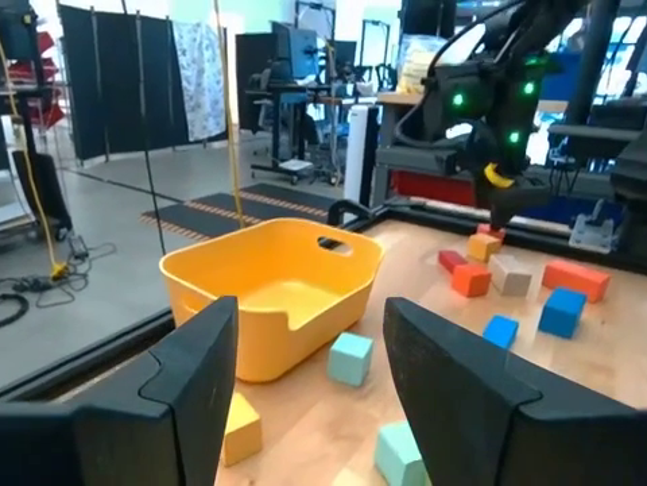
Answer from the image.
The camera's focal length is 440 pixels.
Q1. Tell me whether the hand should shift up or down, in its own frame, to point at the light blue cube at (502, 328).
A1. down

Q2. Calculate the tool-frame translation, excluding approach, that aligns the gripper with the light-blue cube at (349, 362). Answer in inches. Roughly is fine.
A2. 2in to the right; 6in down

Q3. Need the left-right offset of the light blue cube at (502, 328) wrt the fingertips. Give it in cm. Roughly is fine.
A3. 22cm to the right

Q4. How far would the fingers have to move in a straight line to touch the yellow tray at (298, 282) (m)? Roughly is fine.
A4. 0.42m

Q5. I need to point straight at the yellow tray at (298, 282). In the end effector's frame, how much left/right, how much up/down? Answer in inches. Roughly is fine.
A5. 1in to the right; 6in down

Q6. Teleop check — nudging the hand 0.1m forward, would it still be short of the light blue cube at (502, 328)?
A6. yep

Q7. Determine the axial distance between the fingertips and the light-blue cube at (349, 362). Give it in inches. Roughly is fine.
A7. 8in

